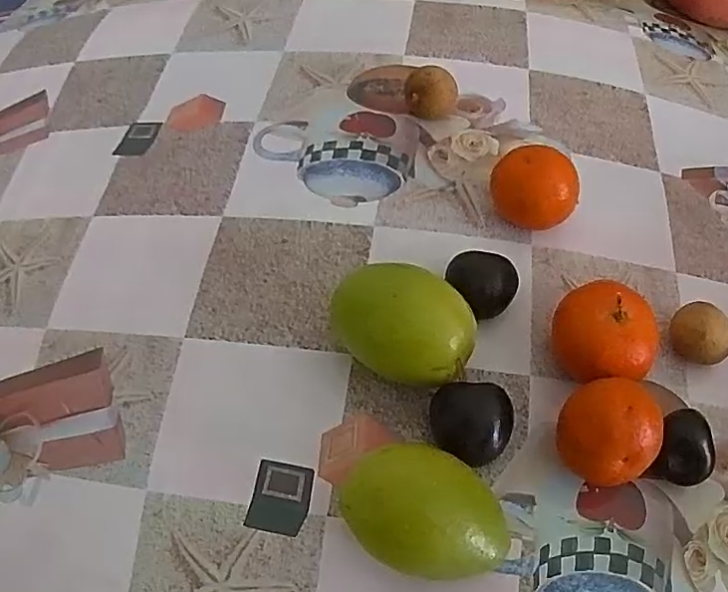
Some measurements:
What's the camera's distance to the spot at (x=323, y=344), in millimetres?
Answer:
about 229 millimeters
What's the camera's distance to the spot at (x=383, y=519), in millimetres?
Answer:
about 164 millimeters
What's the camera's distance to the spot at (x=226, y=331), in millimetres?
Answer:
about 233 millimeters
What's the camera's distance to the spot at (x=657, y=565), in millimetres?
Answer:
about 179 millimeters
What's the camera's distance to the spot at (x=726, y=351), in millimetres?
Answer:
about 209 millimeters
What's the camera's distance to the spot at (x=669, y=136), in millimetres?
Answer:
about 290 millimeters
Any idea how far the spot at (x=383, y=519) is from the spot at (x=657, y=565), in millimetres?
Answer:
about 102 millimeters
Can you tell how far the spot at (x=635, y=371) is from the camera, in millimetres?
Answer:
about 195 millimeters
